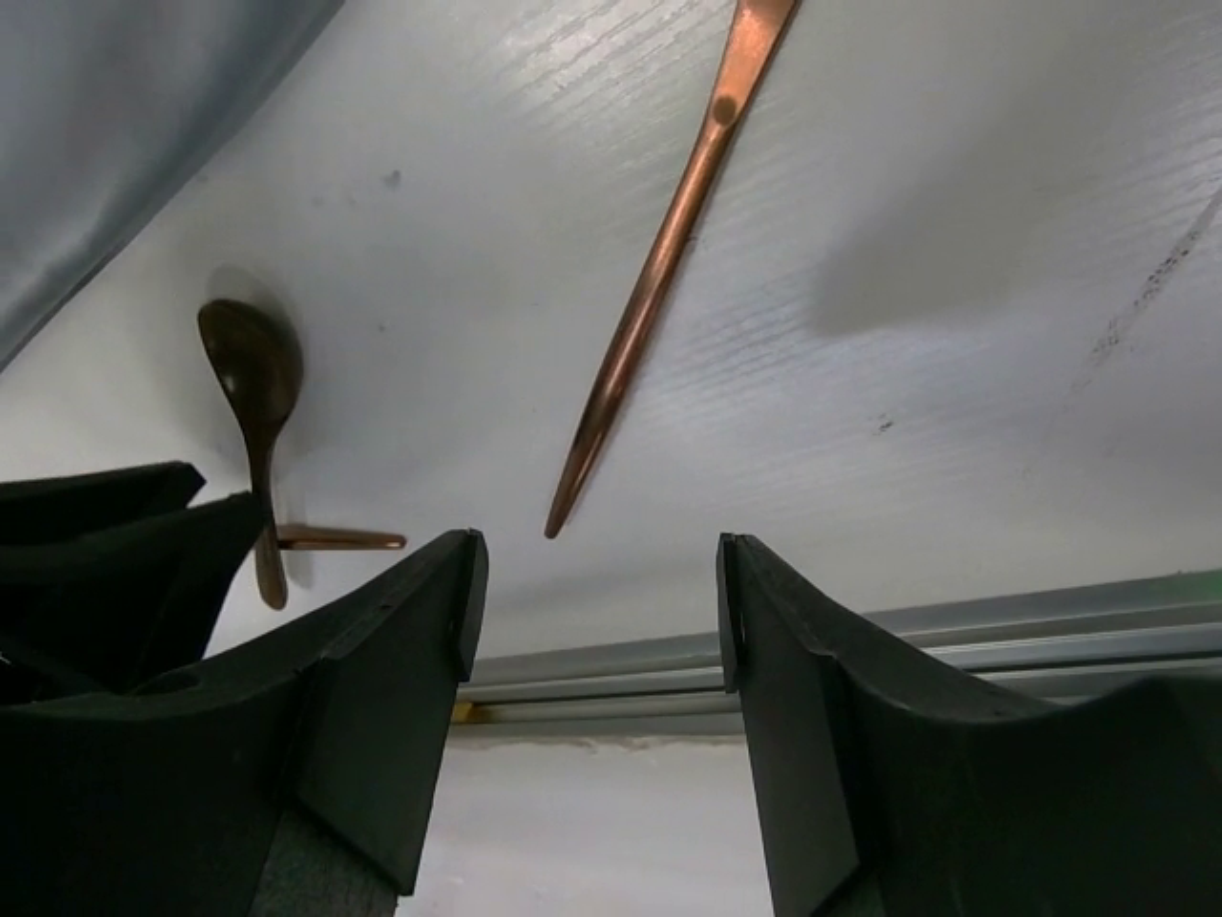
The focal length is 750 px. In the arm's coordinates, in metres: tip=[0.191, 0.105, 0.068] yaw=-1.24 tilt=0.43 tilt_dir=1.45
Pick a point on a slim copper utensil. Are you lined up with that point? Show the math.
Slim copper utensil: pixel (753, 37)
Where the gripper would land: (693, 394)
Gap right in the image ≈ 0.007 m
Gap up in the image ≈ 0.081 m
Image right, in the arm's axes = (cos(yaw), sin(yaw)) = (cos(-1.24), sin(-1.24)) = (0.325, -0.946)
Image up, in the arm's axes = (-sin(yaw), cos(yaw)) = (0.946, 0.325)
Move = gap right × image right + gap up × image up = 0.007 × (0.325, -0.946) + 0.081 × (0.946, 0.325) = (0.079, 0.020) m
New position = tip + move = (0.191, 0.105) + (0.079, 0.020) = (0.270, 0.125) m
Length of the move = √(0.079² + 0.020²) = 0.081 m
Lined up (within 0.02 m)? 0.081 ≥ 0.02, so no
